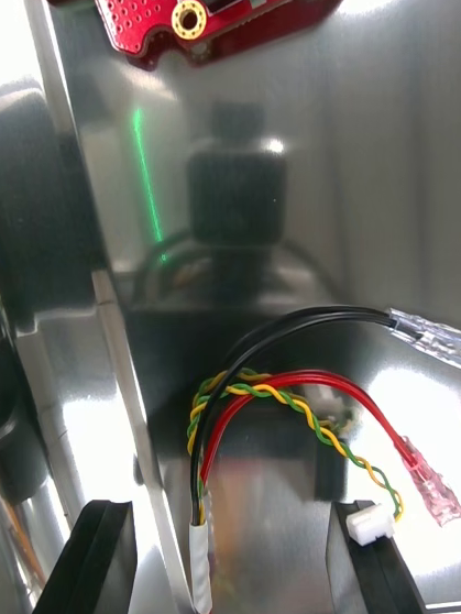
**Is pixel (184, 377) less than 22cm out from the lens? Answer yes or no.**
Yes

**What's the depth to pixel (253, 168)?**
9cm

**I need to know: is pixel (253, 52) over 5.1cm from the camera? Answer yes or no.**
Yes

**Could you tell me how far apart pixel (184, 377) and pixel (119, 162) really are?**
5cm

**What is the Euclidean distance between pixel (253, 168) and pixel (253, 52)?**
2cm

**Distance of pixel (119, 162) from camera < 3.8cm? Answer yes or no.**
No

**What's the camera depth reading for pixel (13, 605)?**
11cm

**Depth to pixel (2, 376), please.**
10cm

